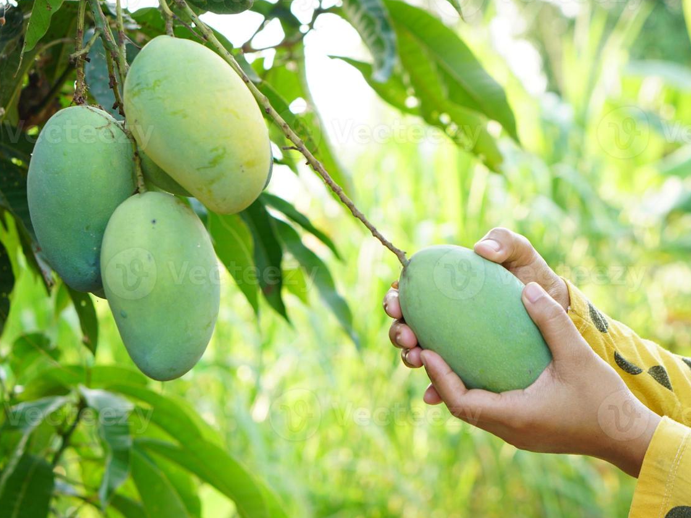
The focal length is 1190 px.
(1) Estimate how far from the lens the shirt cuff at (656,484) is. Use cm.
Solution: Around 85.4 cm.
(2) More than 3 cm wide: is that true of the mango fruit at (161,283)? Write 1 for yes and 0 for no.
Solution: 1
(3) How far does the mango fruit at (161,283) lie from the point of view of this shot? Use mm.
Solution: Around 692 mm.
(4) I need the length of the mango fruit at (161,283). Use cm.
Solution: Around 11.1 cm.
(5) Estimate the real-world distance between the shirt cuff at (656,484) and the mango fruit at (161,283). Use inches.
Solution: Around 15.6 in.
